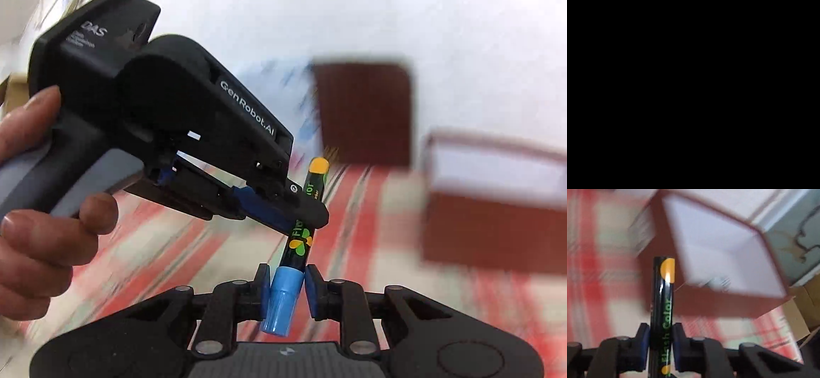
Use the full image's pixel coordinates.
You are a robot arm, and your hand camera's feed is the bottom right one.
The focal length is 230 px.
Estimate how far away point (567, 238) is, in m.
0.331
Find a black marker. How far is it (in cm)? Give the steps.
Pixel: (663, 310)
Edge pixels: (650, 323), (672, 324)
Apparent span = sqrt((672 - 650)**2 + (324 - 323)**2) = 22 px
Actual span ~ 1.3 cm
Distance from the camera = focal length * actual span / apparent span = 230 * 1.3 / 22 = 13.6 cm
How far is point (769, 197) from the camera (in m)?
0.685
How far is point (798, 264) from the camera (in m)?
1.197
